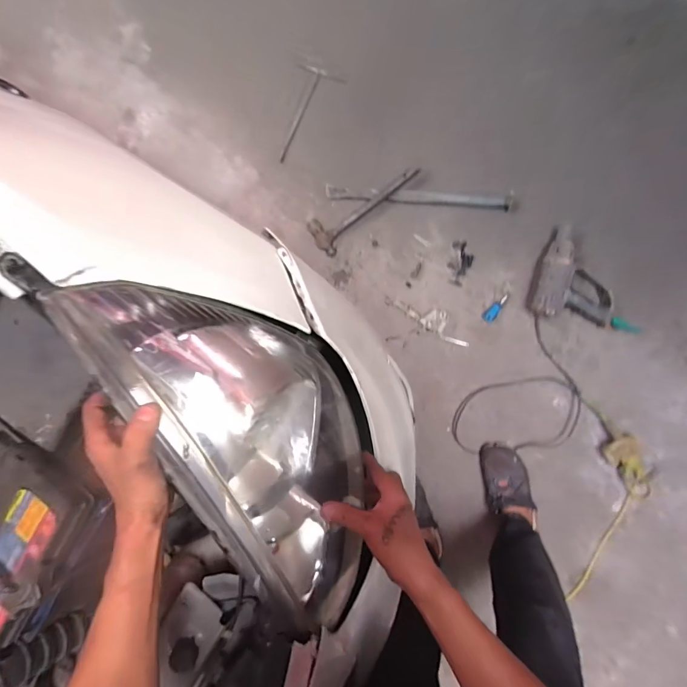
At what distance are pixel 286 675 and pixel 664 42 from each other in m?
1.438

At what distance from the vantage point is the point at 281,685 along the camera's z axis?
0.452 m

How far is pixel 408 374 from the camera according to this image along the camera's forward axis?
1133mm

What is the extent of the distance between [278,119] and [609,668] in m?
1.864

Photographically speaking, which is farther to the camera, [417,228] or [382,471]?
[417,228]

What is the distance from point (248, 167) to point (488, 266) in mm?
837

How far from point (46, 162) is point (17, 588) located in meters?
0.519

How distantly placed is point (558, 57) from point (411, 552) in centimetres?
130.7

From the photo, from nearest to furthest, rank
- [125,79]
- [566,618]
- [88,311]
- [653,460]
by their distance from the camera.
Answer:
[88,311] → [566,618] → [653,460] → [125,79]

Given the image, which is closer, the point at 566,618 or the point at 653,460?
the point at 566,618

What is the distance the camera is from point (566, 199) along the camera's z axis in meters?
1.025

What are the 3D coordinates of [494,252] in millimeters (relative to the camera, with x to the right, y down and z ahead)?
(420, -255, 1060)

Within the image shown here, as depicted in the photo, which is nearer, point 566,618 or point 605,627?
point 566,618

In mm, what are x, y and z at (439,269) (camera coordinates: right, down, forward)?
(277, -214, 1094)

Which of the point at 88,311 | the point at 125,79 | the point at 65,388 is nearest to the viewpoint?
the point at 88,311

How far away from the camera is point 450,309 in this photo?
1080mm

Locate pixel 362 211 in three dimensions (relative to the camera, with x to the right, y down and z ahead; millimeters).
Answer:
(57, -394, 1130)

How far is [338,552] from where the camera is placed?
53.0 cm

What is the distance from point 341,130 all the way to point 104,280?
1.041m

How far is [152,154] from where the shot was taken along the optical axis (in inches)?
52.79

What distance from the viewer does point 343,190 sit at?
3.794 feet

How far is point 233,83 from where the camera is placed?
1.290 m

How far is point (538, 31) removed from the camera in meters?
1.061
